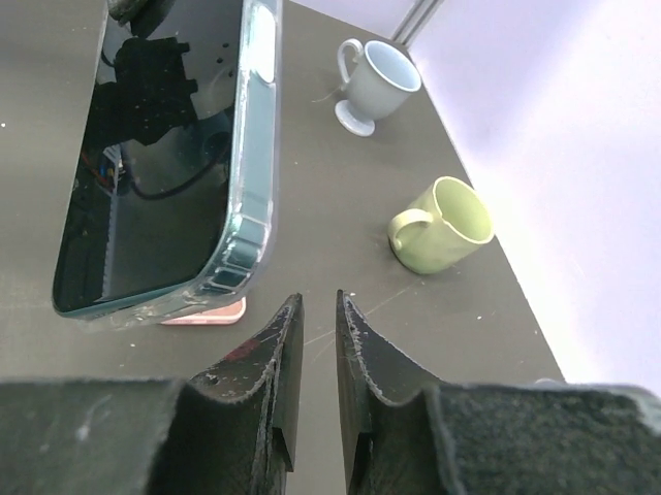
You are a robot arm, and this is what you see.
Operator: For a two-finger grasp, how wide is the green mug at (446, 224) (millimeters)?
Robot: 82
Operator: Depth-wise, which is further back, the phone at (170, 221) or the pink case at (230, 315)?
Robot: pink case
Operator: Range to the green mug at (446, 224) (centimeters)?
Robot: 41.0
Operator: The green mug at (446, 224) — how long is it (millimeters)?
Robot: 116
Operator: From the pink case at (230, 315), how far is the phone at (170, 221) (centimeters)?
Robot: 26.1
